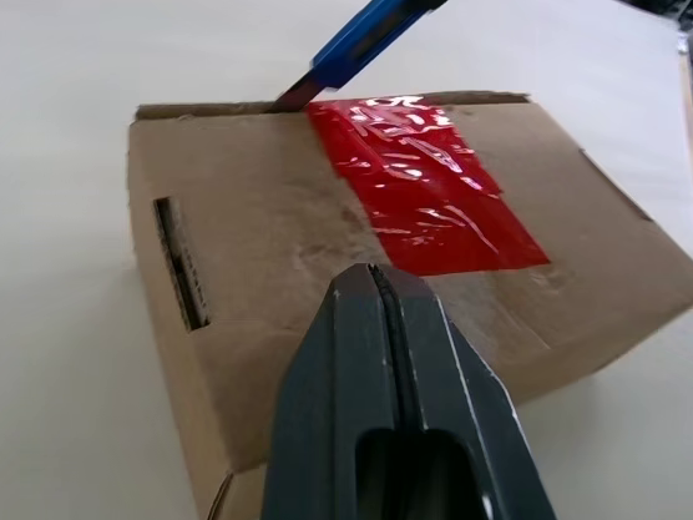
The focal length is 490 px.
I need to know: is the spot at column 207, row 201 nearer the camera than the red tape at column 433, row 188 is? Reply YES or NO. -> YES
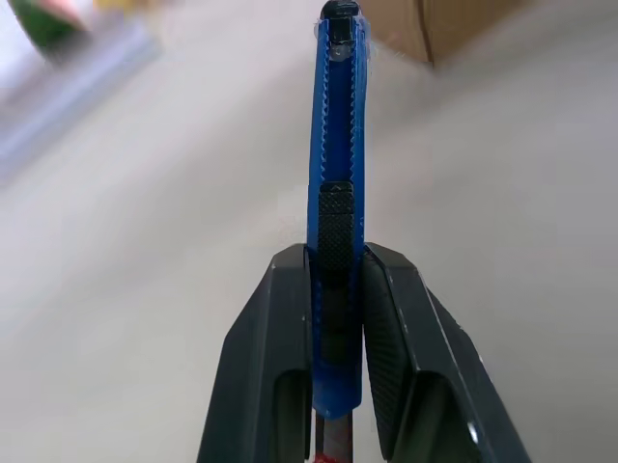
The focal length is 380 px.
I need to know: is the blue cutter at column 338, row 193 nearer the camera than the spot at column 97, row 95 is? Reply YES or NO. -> YES
